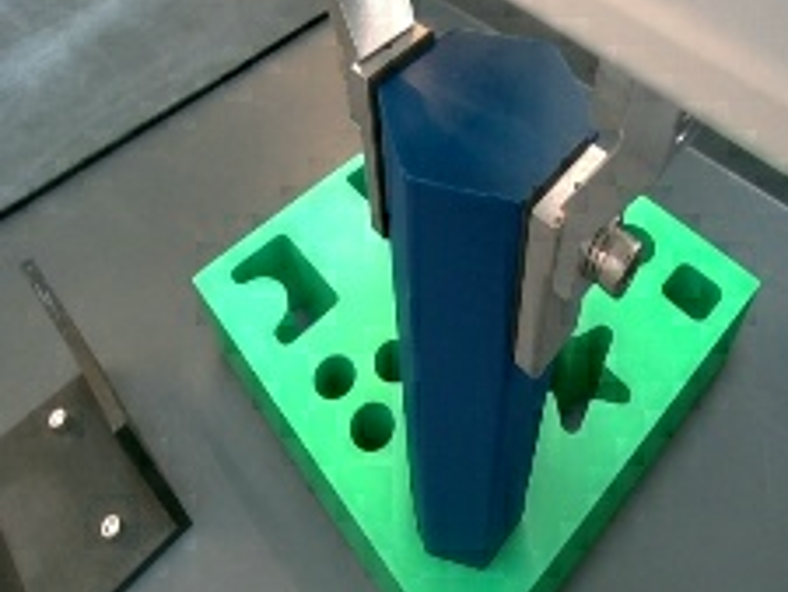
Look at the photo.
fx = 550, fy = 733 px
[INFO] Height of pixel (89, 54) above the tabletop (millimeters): 44
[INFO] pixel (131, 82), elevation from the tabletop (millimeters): 24
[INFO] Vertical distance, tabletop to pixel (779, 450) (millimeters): 0
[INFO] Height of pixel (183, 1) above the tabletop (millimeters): 46
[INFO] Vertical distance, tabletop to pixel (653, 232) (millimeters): 49
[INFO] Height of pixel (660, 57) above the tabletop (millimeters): 233
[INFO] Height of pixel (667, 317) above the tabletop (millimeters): 49
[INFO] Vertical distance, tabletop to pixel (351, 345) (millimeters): 49
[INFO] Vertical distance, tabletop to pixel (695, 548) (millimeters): 0
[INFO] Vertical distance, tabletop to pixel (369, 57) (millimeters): 205
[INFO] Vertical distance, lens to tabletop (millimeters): 273
